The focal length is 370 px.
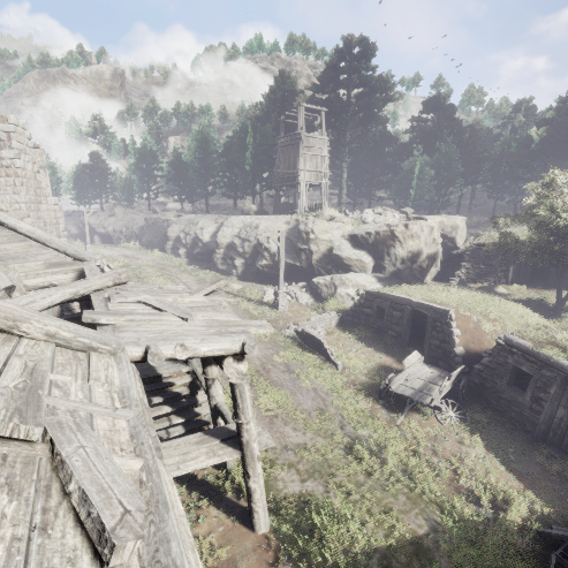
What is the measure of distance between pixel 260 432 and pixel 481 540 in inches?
228

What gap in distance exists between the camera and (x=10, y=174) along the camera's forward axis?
58.0 feet

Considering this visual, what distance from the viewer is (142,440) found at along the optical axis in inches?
153

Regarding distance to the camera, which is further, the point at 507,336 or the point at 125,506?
the point at 507,336

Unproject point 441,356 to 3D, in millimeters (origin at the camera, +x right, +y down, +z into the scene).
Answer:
(6837, 3186, 16428)

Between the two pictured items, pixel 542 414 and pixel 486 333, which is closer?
pixel 542 414

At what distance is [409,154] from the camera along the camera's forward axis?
42.6 m

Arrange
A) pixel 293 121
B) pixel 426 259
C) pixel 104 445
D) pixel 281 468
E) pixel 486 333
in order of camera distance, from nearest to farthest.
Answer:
pixel 104 445, pixel 281 468, pixel 486 333, pixel 426 259, pixel 293 121

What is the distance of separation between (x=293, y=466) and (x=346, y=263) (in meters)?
16.3

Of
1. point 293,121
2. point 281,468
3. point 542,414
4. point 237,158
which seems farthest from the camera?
point 237,158

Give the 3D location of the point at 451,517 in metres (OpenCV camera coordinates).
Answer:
(3.94, 5.55, 8.82)

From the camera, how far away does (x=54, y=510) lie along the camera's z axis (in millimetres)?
2577

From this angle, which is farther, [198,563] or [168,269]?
[168,269]

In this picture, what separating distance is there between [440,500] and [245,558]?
5.31 meters

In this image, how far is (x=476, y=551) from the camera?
833 centimetres

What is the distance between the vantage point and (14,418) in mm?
2945

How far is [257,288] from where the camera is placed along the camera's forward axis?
82.0ft

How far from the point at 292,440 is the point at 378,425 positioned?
3157 millimetres

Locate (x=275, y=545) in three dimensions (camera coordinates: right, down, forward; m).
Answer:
(-0.20, 6.01, 8.28)

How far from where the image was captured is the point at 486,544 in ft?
27.7

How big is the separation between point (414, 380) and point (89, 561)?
1356 centimetres

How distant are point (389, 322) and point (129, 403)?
1623cm

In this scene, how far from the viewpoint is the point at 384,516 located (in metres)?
9.10
